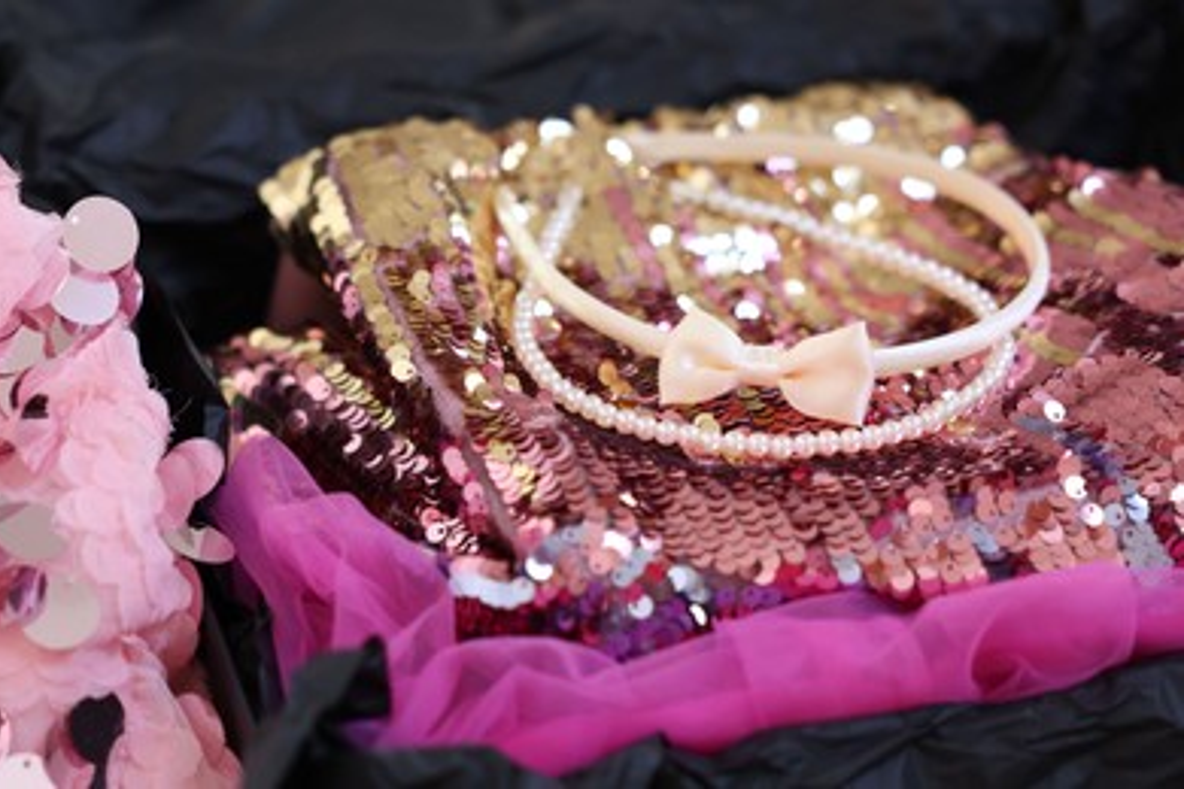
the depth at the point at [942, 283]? Depth: 704 mm.
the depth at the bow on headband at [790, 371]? Depth: 636 mm.
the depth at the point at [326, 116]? Depth: 782 mm.
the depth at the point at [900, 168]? Depth: 738 mm.
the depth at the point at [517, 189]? Depth: 715 mm.
